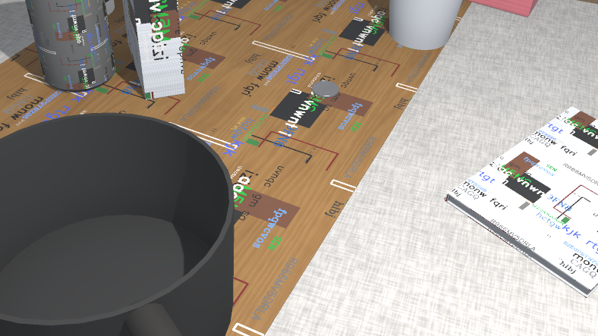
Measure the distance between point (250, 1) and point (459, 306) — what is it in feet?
1.482

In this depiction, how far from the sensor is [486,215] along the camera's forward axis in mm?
524

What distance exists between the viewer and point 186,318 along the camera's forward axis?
0.376 metres

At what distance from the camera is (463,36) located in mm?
744

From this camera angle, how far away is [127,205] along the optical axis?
50.9 centimetres

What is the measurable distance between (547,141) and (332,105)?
7.59 inches

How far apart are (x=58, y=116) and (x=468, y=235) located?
1.194ft

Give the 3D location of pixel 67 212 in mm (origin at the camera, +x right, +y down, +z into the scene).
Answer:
(-167, 32, 498)

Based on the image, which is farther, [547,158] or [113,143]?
[547,158]

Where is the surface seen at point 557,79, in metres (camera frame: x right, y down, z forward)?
(0.259, -0.089, 0.688)

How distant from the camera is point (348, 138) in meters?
0.601

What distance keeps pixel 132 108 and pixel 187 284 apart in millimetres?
300

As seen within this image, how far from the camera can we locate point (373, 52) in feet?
2.325

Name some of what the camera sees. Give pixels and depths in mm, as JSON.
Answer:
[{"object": "book", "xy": [564, 199], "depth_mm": 542}, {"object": "coin", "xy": [325, 89], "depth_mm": 652}]

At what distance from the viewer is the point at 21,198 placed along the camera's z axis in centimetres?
46.4

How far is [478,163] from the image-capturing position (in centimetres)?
58.4

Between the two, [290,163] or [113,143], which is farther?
[290,163]
